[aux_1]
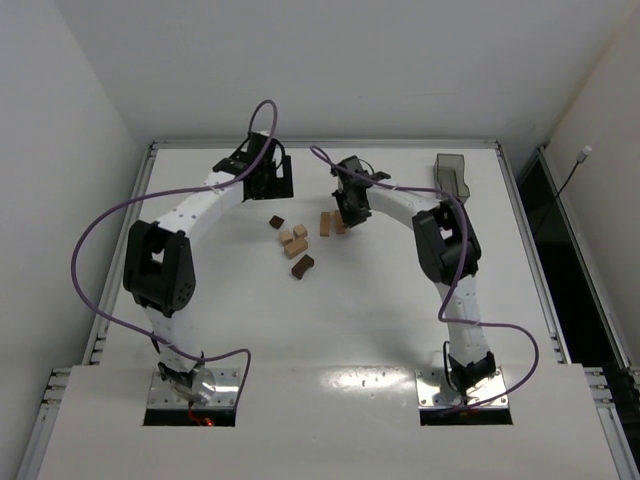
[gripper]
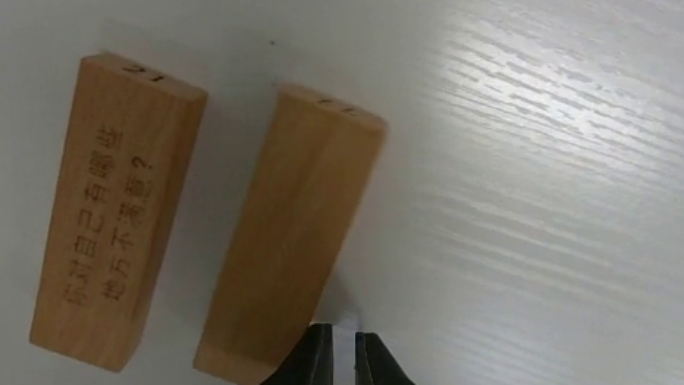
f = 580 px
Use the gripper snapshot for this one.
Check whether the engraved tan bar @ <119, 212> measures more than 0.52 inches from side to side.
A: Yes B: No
A
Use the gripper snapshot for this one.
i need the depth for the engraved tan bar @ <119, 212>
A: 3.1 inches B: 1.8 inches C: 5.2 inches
C
